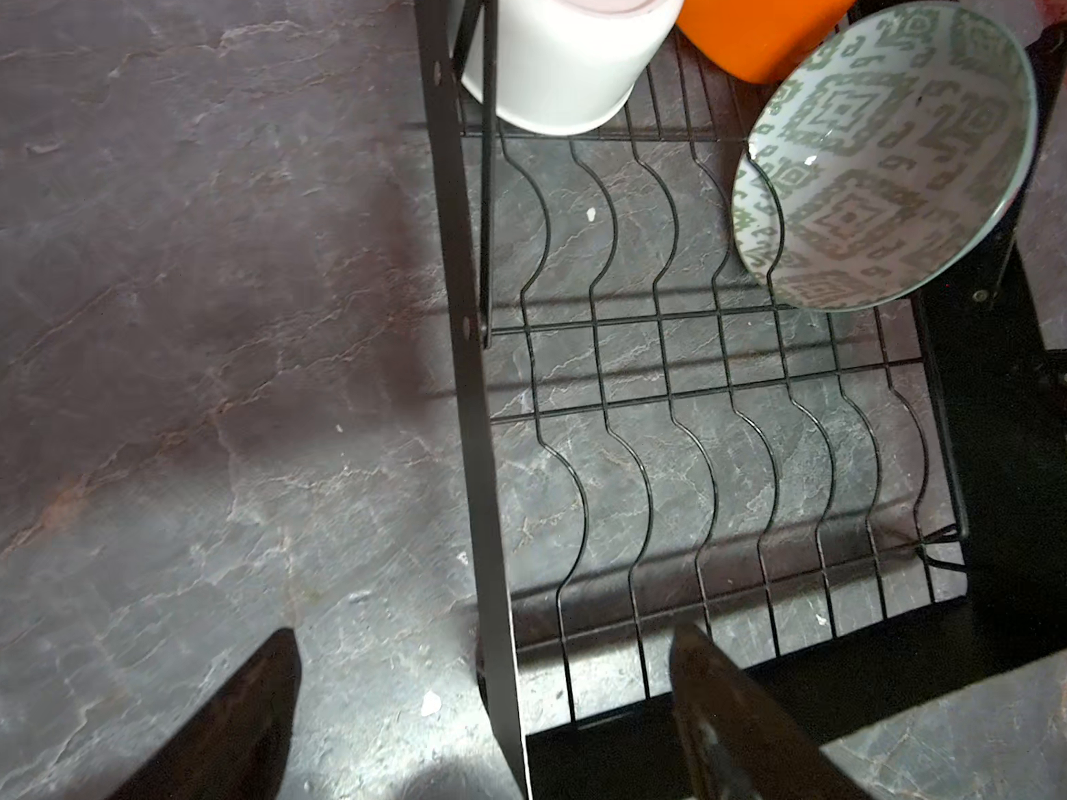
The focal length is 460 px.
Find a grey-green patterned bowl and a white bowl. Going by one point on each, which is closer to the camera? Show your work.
Grey-green patterned bowl: pixel (894, 137), depth ≈ 23.2 cm
White bowl: pixel (583, 31), depth ≈ 18.2 cm
Comparison: 18.2 < 23.2
Closer to the camera: white bowl
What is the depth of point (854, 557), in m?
0.264
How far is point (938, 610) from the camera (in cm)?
26.3
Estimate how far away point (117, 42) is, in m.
0.210
